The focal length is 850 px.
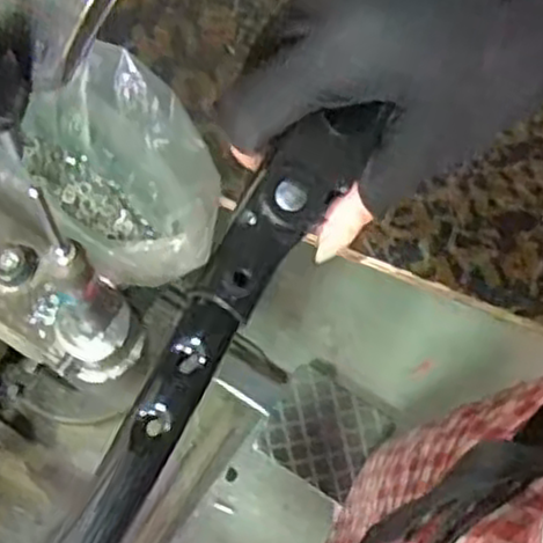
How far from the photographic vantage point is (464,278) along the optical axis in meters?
0.544

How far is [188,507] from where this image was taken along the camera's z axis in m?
1.179

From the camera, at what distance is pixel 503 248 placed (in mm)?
552

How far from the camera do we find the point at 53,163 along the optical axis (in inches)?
20.74

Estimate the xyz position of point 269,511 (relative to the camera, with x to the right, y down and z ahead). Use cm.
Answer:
(-0.3, 34.2, 120.6)

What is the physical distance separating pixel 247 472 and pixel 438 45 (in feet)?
3.368

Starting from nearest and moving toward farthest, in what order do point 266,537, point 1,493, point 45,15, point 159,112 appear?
point 45,15 → point 159,112 → point 1,493 → point 266,537

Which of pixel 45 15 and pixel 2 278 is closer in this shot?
pixel 45 15

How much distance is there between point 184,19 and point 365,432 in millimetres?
666

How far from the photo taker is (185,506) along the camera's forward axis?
3.865 ft

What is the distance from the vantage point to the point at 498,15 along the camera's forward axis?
257 mm

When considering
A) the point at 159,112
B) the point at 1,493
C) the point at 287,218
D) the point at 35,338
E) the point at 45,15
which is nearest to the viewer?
the point at 45,15

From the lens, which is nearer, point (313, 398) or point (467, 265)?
point (467, 265)

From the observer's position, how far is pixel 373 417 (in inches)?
43.89

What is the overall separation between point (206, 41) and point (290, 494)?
79.5 cm

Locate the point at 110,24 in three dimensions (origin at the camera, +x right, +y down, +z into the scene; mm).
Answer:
(-113, -173, 593)

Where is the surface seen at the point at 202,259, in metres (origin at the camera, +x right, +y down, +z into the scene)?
(-0.040, -0.007, 0.482)

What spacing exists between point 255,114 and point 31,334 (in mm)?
191

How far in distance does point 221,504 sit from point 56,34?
1.073 metres

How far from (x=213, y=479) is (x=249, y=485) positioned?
5.3 cm

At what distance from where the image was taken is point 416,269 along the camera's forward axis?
0.547 meters

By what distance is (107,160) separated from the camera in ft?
1.695

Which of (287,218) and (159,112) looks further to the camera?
(159,112)
